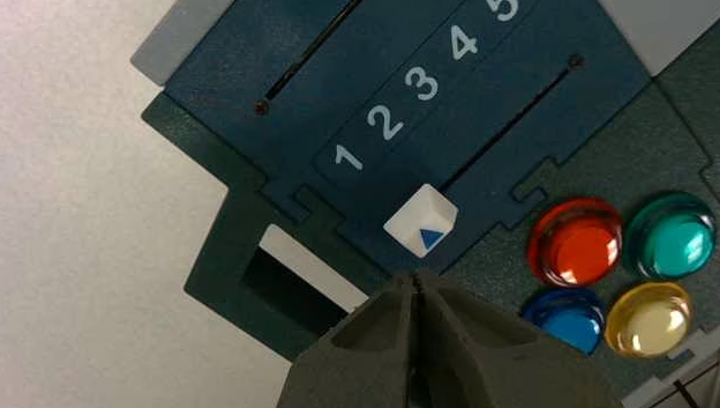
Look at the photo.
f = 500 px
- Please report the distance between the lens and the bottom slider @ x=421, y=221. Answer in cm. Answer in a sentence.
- Seen from the camera, the bottom slider @ x=421, y=221 lies at a depth of 14.1 cm.
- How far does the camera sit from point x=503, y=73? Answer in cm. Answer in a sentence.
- In camera coordinates, point x=503, y=73 has a depth of 14.0 cm.
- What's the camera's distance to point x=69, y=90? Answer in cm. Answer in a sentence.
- Looking through the camera, point x=69, y=90 is about 21.7 cm away.
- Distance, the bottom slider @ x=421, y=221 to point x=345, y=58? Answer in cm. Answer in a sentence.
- The direct distance between the bottom slider @ x=421, y=221 and point x=345, y=58 works out to 4.9 cm.
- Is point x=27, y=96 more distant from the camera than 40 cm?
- No.
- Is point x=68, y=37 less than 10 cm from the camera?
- No.
